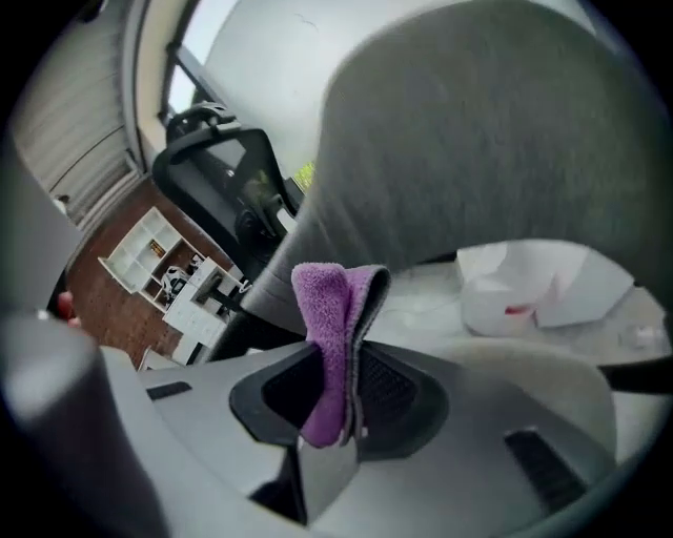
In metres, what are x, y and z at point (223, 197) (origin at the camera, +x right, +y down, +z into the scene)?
(-0.372, -0.212, 0.409)

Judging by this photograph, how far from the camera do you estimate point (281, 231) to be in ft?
1.811

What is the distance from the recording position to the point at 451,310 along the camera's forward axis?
0.590 meters

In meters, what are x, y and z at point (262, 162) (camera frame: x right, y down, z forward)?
(-0.326, -0.419, 0.545)

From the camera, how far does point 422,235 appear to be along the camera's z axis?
175 mm

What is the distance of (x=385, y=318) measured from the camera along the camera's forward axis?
75.5 centimetres

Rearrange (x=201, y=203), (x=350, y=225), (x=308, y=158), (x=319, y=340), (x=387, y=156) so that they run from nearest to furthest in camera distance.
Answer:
(x=319, y=340) < (x=387, y=156) < (x=350, y=225) < (x=201, y=203) < (x=308, y=158)

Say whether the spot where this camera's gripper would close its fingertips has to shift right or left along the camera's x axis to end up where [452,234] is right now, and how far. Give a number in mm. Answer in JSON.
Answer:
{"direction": "right", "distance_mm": 137}

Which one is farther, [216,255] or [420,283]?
[216,255]

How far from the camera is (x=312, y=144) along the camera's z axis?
862mm

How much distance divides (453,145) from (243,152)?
64.2 centimetres

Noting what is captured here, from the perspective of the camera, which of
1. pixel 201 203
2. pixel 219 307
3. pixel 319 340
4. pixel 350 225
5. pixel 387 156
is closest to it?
pixel 319 340

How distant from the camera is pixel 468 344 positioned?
182 mm

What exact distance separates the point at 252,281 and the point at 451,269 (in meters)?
0.878

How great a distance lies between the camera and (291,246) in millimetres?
175

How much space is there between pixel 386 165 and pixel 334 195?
0.204 feet

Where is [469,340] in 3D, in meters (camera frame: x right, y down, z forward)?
(0.192, 0.116, 0.186)

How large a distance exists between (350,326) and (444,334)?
65.4 cm

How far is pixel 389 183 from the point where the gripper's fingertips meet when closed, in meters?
0.154

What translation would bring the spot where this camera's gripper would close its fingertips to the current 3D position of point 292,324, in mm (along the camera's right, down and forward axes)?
(-53, 21, 77)

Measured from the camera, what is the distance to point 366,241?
0.616 ft

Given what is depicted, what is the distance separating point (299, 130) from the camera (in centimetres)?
80.8

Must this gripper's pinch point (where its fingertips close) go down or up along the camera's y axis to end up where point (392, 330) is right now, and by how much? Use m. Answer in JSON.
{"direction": "down", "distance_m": 0.259}

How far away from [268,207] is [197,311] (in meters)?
1.971

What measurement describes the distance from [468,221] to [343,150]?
0.504 ft

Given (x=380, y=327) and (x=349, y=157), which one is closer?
(x=349, y=157)

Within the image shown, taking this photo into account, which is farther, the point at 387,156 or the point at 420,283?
the point at 420,283
